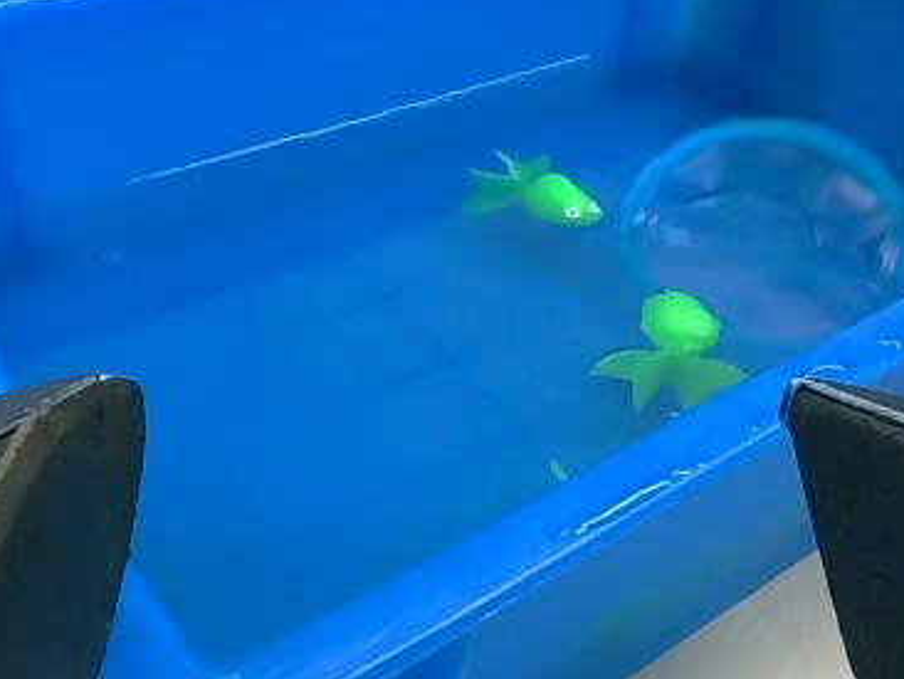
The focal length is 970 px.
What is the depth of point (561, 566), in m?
0.116
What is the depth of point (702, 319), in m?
0.232
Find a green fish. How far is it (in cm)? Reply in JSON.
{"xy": [552, 196], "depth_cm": 28.0}
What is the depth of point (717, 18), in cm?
32.9
